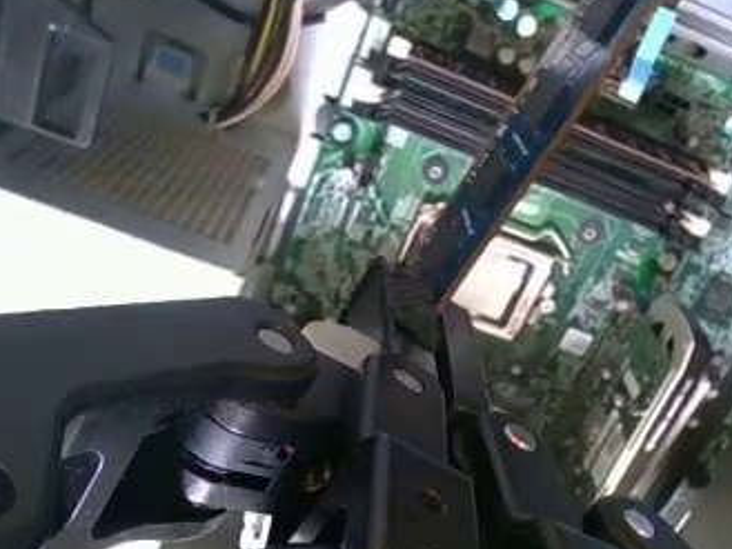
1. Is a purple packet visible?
No.
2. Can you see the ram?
Yes.
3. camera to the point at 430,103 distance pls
About 36.9 centimetres.
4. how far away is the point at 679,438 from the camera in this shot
About 42.9 centimetres.
